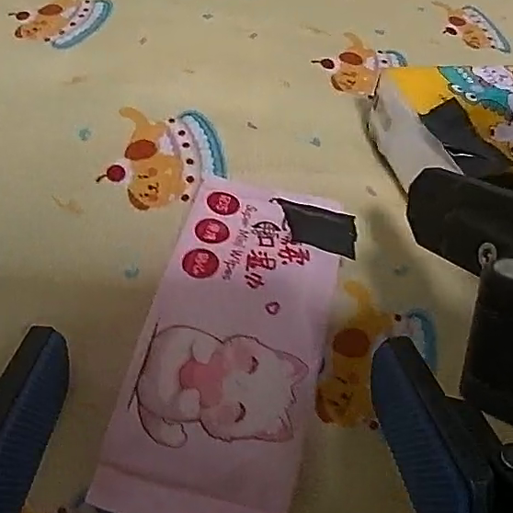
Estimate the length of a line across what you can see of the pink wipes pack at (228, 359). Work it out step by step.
Physical size ≈ 3.9 cm
Edge pixels: (141, 334), (315, 384)
Size in the image = √((315 - 141)² + (384 - 334)²) = 181 px
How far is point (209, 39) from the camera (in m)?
0.204
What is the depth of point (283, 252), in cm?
13.7
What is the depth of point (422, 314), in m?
0.140
